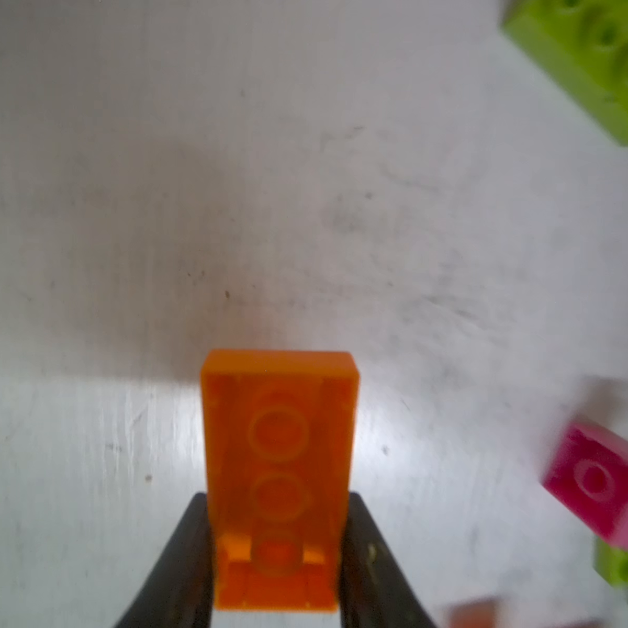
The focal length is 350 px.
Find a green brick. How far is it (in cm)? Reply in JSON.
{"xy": [625, 53], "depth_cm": 10.4}
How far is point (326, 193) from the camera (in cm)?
11.3
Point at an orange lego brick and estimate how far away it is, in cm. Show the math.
Location: (276, 397)
Endpoints: (208, 479), (348, 482)
Apparent size = sqrt((348 - 208)^2 + (482 - 479)^2) = 140 px
Actual size: about 3.1 cm
Distance = focal length * actual size / apparent size = 350 * 3.1 / 140 = 7.8 cm
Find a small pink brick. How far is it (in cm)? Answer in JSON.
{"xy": [611, 482], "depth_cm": 13.3}
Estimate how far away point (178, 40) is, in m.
0.098
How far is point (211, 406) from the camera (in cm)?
7.3
